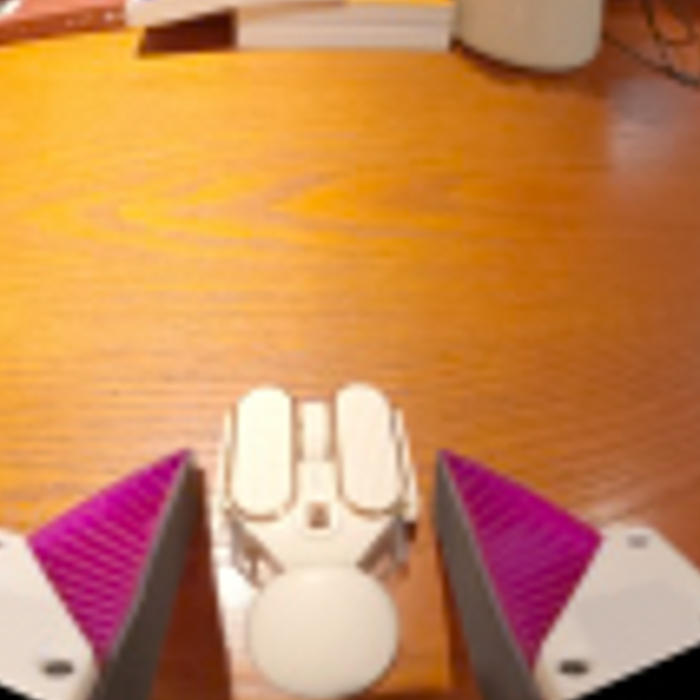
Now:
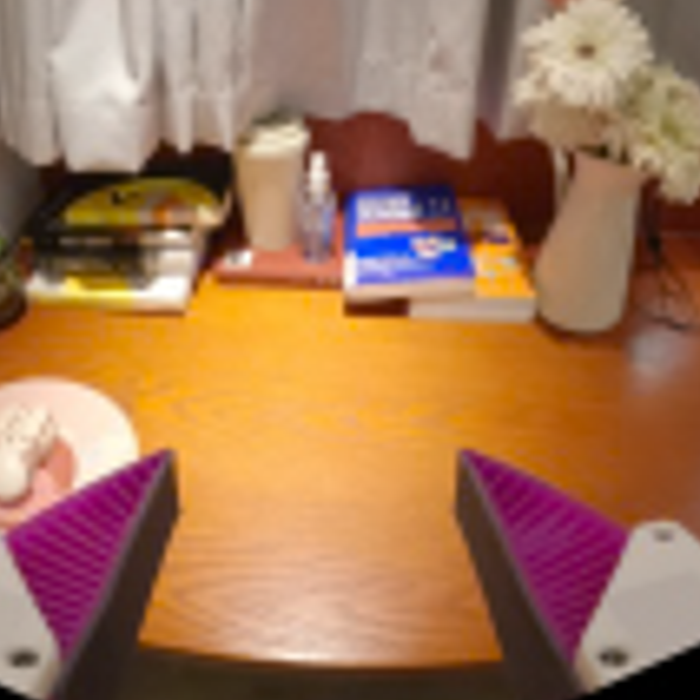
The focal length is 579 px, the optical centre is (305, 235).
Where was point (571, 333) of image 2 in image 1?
[516, 68]
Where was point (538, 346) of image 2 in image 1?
[461, 85]
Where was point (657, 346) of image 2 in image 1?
[656, 101]
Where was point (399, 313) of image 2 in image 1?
[225, 43]
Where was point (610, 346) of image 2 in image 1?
[584, 91]
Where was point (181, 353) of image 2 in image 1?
out of view
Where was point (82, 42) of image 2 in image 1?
out of view
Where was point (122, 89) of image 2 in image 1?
out of view
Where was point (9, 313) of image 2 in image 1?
out of view
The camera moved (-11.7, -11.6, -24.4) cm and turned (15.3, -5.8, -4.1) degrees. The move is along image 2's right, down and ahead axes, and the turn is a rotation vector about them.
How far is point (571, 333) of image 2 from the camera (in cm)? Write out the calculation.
Match in image 1: (516, 68)
Lens distortion: too large to triangulate
Estimated depth: about 61.8 cm
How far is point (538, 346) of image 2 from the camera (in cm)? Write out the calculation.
Match in image 1: (461, 85)
Lens distortion: too large to triangulate
Estimated depth: about 60.4 cm
